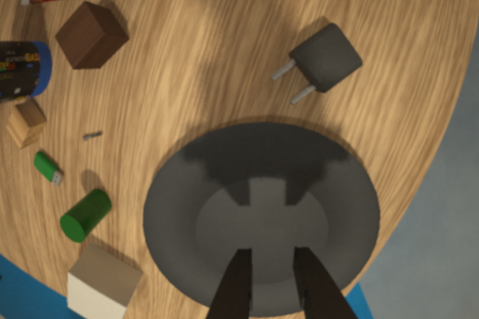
Prompt: Which way to the plug @ (47, 168) from the tool tip, left or right?
(1) right
(2) left
Response: (2) left

Prompt: if the hand moves 1.1 cm straight ahead, does it still fall short of the block @ (25, 124)
(1) Yes
(2) No
Response: (1) Yes

Prompt: Is the cylinder leftward or rightward of the gripper?
(1) left
(2) right
Response: (1) left

Prompt: Is 20 cm more than the distance from the fingertips to the bolt?
(1) No
(2) Yes
Response: (2) Yes

Prompt: The charger @ (322, 60), the cube @ (90, 36): which is nearer to the fingertips?
(1) the charger
(2) the cube
Response: (1) the charger

Prompt: Let me know if the plate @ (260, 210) or the box @ (101, 287) is nearer to the fingertips.
(1) the plate
(2) the box
Response: (1) the plate

Prompt: What's the fingertip-to-target distance if the target is the surface at (19, 156)?
(1) 144.4 cm
(2) 26.8 cm
(3) 82.4 cm
(4) 47.0 cm
Response: (2) 26.8 cm

